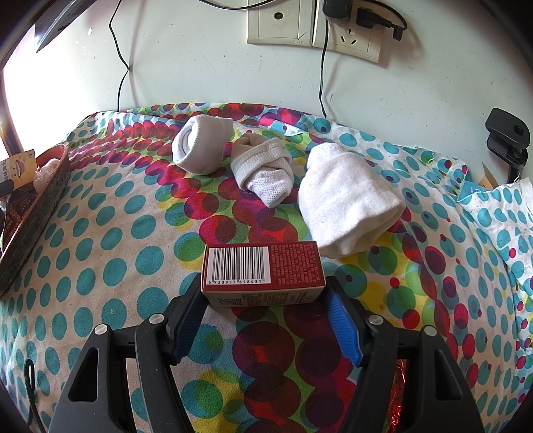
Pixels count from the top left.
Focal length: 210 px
<question>Is the polka-dot cloth at pixel (110, 240) on the right-hand or left-hand side of the red box at pixel (263, 271) in this picture?</question>
<answer>left</answer>
<question>I need to know whether the red box at pixel (263, 271) is too wide for fingers that open to 0.014 m. Is it?</question>
<answer>yep</answer>
